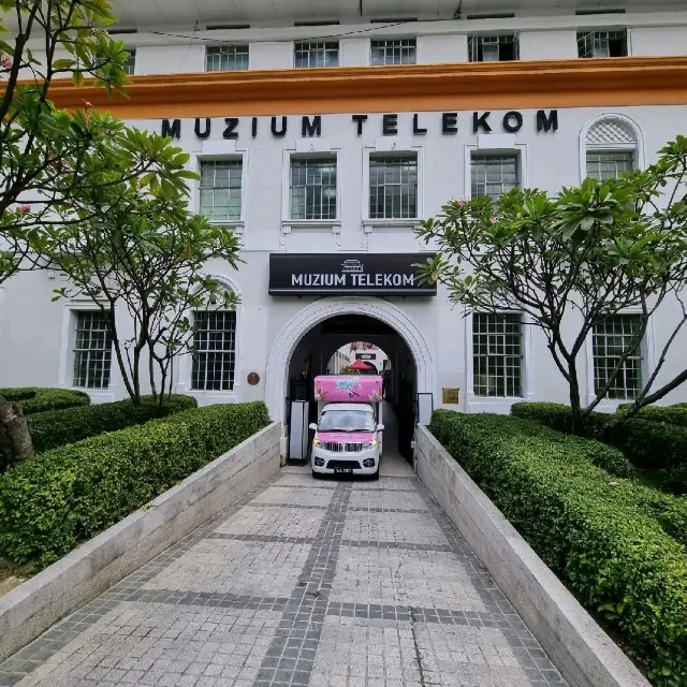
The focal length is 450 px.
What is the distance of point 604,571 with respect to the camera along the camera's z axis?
3264mm

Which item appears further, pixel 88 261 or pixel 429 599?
pixel 88 261

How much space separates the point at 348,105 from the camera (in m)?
13.2

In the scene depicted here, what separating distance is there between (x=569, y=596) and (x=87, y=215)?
612 centimetres

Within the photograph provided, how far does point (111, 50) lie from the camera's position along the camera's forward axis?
163 inches

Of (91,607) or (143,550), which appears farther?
(143,550)

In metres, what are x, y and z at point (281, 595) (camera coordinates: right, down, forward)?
(-0.62, 2.51, 4.53)

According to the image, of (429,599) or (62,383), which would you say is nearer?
(429,599)

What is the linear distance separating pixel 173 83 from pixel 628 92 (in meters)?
12.8

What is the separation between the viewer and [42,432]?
24.8 ft

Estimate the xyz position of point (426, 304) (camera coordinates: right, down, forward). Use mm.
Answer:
(2317, -1091, 12633)

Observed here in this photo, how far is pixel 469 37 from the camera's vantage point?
13258 mm

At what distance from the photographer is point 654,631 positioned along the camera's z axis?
2732mm

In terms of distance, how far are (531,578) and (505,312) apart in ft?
31.1

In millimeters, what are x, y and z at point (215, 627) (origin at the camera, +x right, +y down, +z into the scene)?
(-1102, 2440, 3896)

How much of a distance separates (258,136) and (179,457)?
1026cm

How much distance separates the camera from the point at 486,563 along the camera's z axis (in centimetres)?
532

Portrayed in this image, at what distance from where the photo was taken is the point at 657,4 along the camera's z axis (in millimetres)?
12633

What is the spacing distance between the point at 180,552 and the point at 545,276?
6336 mm

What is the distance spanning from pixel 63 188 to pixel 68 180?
33cm

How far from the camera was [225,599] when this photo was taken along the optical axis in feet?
14.4

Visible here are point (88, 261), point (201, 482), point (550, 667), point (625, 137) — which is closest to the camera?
point (550, 667)

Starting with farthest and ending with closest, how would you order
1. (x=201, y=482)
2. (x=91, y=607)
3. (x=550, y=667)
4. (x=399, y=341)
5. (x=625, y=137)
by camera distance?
(x=399, y=341) > (x=625, y=137) > (x=201, y=482) > (x=91, y=607) > (x=550, y=667)
